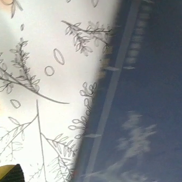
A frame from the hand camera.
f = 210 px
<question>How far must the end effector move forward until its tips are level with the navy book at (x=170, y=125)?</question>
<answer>roughly 6.9 cm</answer>
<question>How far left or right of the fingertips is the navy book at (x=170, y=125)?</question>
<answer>4.7 cm right</answer>
